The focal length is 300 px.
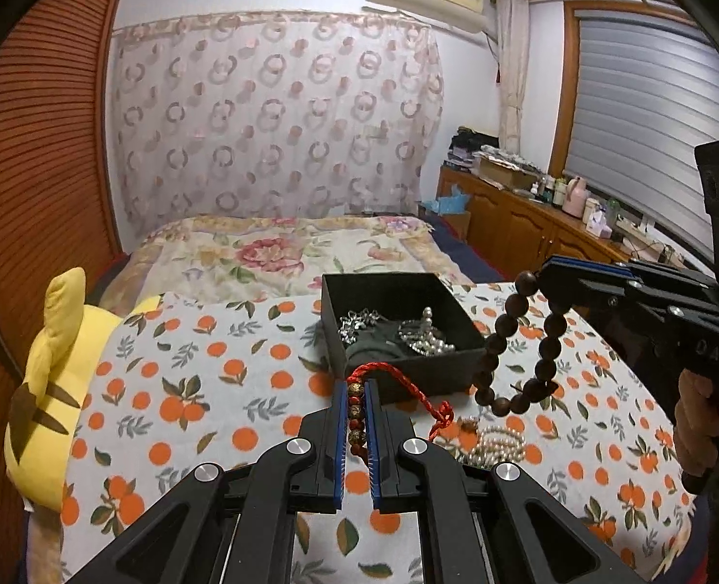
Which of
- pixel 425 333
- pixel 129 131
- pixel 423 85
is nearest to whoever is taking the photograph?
pixel 425 333

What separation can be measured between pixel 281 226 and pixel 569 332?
1.193m

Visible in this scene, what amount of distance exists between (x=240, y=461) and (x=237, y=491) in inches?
5.86

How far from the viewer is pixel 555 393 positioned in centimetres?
26.5

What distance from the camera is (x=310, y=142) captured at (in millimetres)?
1822

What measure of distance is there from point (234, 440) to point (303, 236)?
3.574 feet

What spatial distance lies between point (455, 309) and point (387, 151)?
198.3cm

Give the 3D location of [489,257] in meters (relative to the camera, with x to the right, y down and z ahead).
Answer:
(0.835, -0.234, 1.795)

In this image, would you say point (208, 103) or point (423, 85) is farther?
point (423, 85)

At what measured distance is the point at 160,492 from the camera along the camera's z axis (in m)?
0.142

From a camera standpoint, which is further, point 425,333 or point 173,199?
point 173,199

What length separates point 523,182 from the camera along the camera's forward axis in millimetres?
1577

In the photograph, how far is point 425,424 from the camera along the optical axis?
229 millimetres

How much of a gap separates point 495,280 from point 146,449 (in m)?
1.140

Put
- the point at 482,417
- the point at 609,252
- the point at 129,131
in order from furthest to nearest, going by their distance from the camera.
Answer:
1. the point at 129,131
2. the point at 609,252
3. the point at 482,417

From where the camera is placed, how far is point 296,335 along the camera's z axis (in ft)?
1.007

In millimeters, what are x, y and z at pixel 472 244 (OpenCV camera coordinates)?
(778, -334, 1941)

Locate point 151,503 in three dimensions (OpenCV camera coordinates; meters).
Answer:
(-0.149, 0.147, 0.132)

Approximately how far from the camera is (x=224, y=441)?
19.2 centimetres

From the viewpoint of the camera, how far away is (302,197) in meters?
2.015

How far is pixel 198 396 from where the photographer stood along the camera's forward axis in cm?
22.3

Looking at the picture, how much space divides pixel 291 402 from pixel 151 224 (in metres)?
2.126

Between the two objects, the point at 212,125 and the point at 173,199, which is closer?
the point at 212,125
